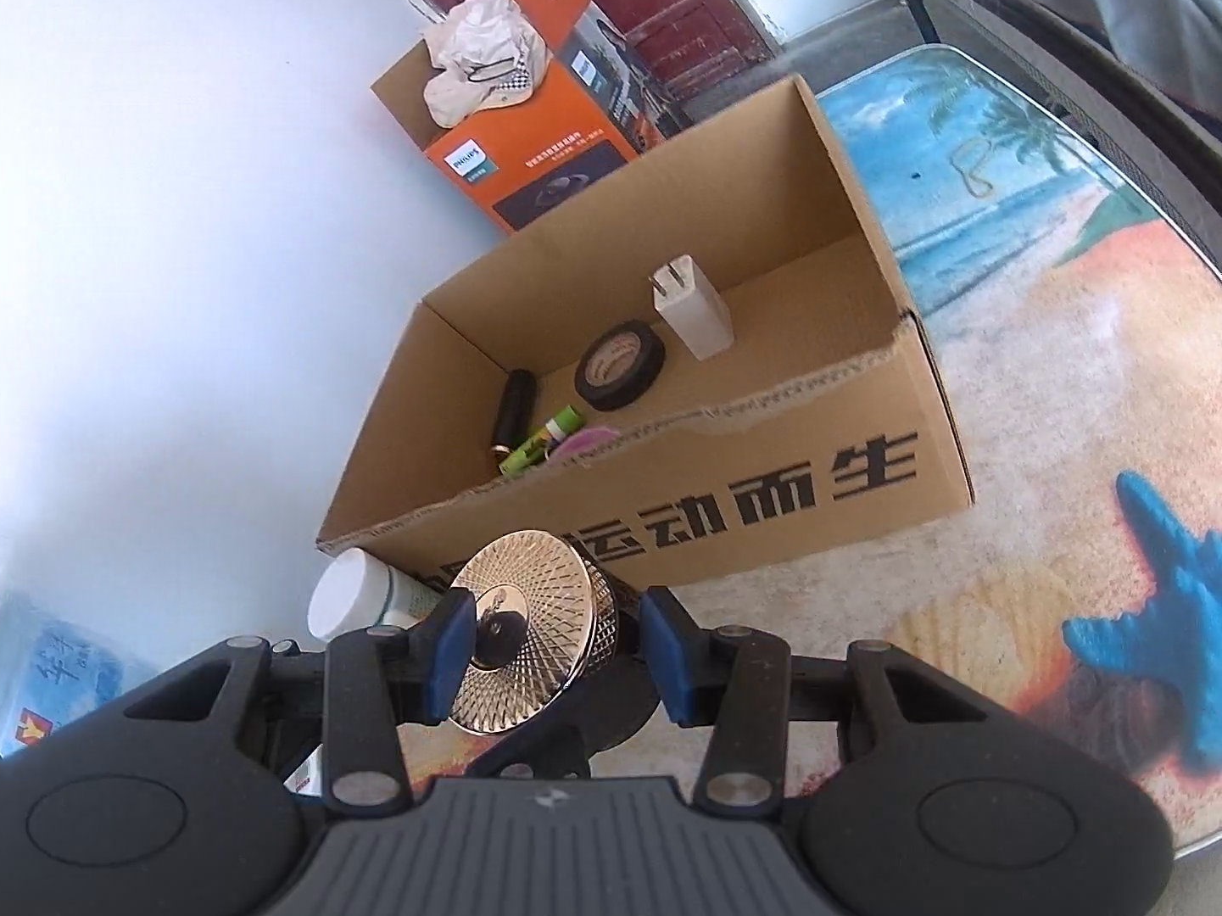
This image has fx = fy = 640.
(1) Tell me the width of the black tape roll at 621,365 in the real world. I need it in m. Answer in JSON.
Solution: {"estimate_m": 0.063}
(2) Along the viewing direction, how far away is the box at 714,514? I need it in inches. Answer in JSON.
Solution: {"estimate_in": 9.3}
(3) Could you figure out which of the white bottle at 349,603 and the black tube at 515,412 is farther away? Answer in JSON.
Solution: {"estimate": "black tube"}
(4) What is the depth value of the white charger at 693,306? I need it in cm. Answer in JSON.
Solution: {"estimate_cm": 34.6}
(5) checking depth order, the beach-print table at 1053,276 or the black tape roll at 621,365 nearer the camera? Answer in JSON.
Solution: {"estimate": "beach-print table"}
